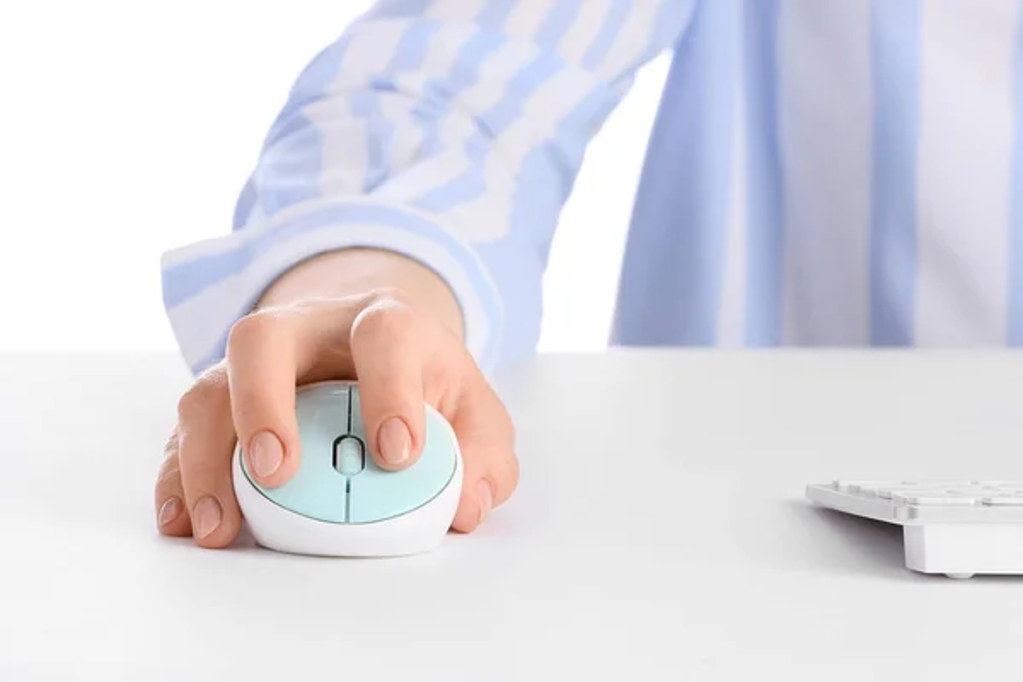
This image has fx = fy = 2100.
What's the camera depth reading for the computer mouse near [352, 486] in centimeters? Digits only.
56.8
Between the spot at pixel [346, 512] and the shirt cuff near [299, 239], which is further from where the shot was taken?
shirt cuff near [299, 239]
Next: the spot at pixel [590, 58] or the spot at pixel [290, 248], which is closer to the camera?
spot at pixel [290, 248]
